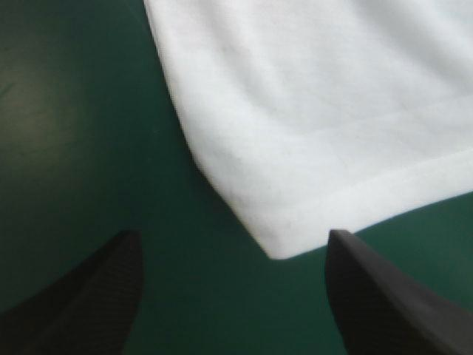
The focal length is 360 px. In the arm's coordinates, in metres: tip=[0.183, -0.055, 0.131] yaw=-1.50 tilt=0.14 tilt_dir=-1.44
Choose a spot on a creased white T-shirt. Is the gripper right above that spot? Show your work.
Creased white T-shirt: pixel (326, 111)
Where the gripper would land: (223, 200)
Offset right in the image ≈ 0.047 m
Offset up in the image ≈ 0.035 m
Image right, in the arm's axes = (cos(yaw), sin(yaw)) = (cos(-1.50), sin(-1.50)) = (0.071, -0.997)
Image up, in the arm's axes = (-sin(yaw), cos(yaw)) = (0.997, 0.071)
Move = offset right × image right + offset up × image up = 0.047 × (0.071, -0.997) + 0.035 × (0.997, 0.071) = (0.038, -0.044) m
Target = tip + move = (0.183, -0.055) + (0.038, -0.044) = (0.221, -0.099) m
Distance to move = √(0.038² + (-0.044)²) = 0.058 m
Lined up (within 0.02 m)? 0.058 ≥ 0.02, so no
